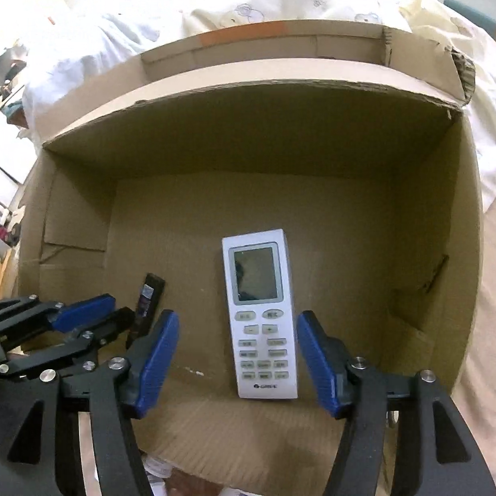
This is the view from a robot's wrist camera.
Q1. check: width of the white Gree remote at (255, 259) < 0.1 m? (yes/no)
A1. Yes.

Q2. Which has the larger distance to the camera, the cardboard box at (355, 158) or the white Gree remote at (255, 259)?
A2. The white Gree remote.

Q3. Could you tell me how far apart the white Gree remote at (255, 259) and the cardboard box at (355, 158) really are? Roughly is fine.
A3. 0.09 m.

